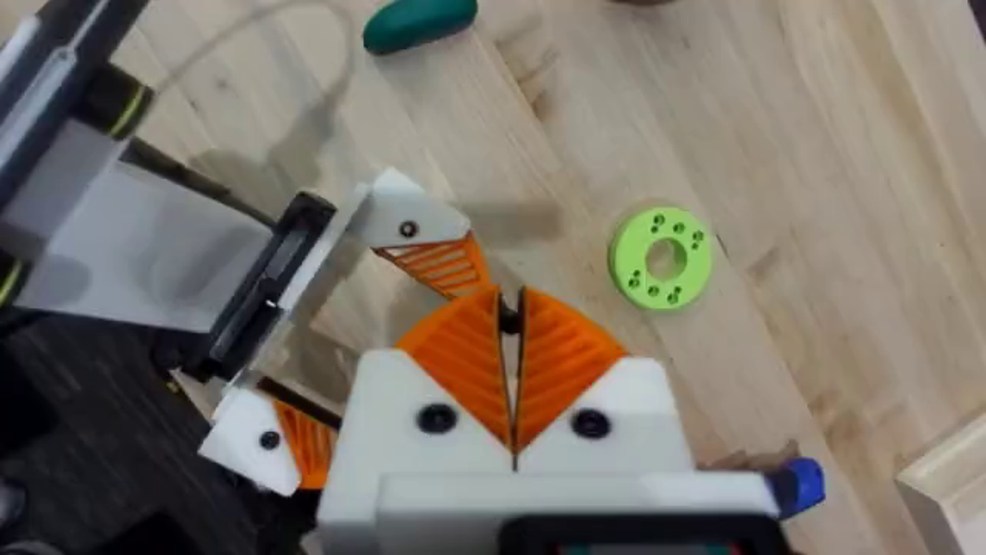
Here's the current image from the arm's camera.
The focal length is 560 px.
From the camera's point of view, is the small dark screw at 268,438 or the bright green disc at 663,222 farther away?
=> The bright green disc
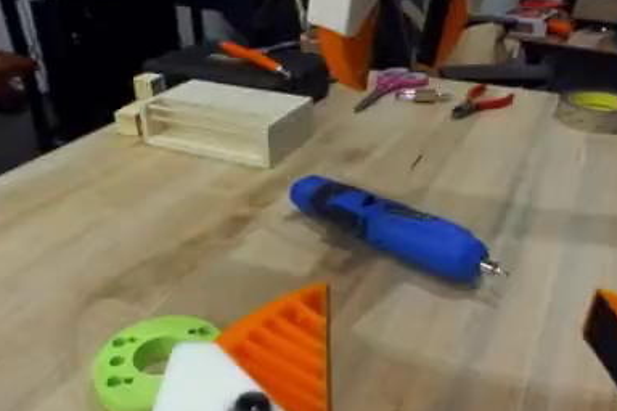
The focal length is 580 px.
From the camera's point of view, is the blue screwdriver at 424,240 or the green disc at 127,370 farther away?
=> The blue screwdriver
